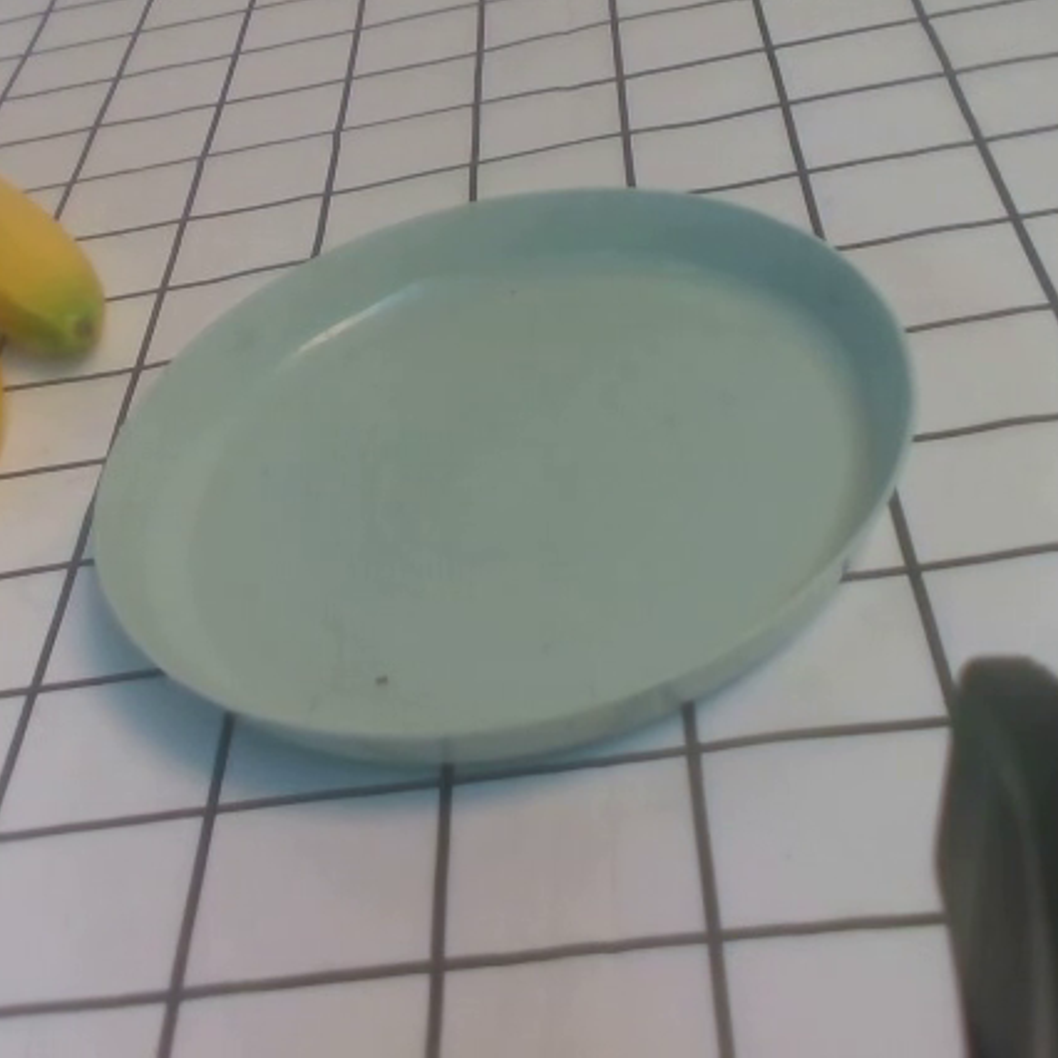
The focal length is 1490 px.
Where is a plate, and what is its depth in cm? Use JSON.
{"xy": [517, 468], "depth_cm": 34.2}
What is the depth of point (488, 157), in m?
0.461
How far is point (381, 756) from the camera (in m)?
0.278
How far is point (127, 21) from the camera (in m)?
0.608
